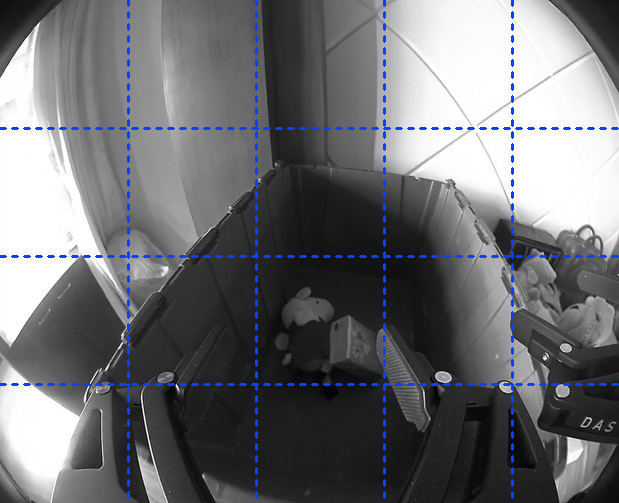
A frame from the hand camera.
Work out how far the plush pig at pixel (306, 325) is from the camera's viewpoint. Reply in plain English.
442 millimetres, roughly.
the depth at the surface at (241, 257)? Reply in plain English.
About 356 millimetres.
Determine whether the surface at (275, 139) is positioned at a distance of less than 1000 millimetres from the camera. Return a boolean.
True
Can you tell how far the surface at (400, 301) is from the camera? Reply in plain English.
It's roughly 580 millimetres from the lens.
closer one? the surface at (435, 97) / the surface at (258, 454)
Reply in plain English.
I'd say the surface at (258, 454).
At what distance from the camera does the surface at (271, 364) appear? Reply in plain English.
About 465 millimetres from the camera.
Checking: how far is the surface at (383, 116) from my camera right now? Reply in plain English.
Its depth is about 534 millimetres.
